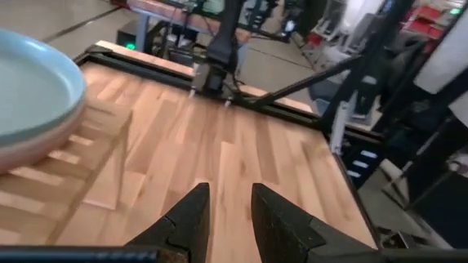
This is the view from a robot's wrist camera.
| Gripper-view vertical move to the teal plate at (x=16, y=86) | Up. |
| estimated depth of the teal plate | 10.0 inches. |
| left or right from the gripper to the teal plate | Left. |
